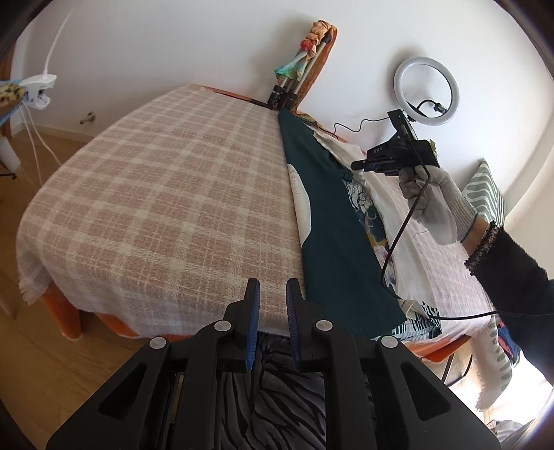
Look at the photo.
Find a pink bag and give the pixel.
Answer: I can't answer that: there isn't a pink bag in the photo.
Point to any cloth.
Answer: (331, 224)
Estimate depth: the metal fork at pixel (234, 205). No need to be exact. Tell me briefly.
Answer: I can't spot any metal fork.
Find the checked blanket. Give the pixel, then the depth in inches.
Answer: (155, 207), 7 inches
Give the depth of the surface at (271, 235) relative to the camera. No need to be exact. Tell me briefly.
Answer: Depth: 8 inches.
